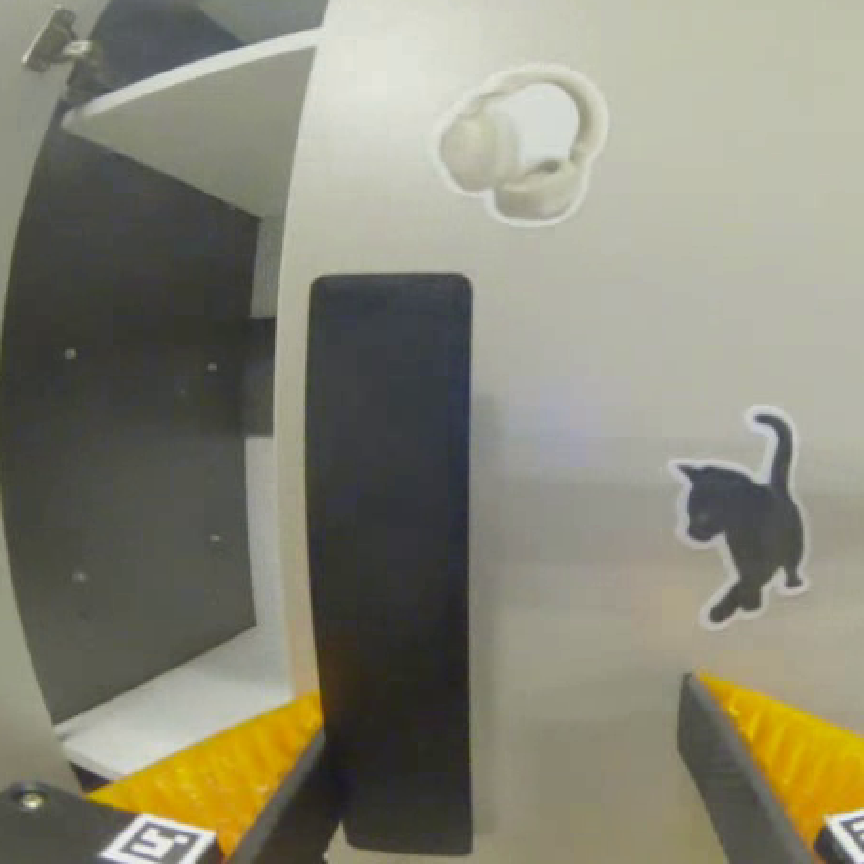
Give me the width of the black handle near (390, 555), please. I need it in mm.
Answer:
31
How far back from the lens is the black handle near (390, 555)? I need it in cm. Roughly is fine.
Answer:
11
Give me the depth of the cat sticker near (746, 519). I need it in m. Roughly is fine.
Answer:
0.14
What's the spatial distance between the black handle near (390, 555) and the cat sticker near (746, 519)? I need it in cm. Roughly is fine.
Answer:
9
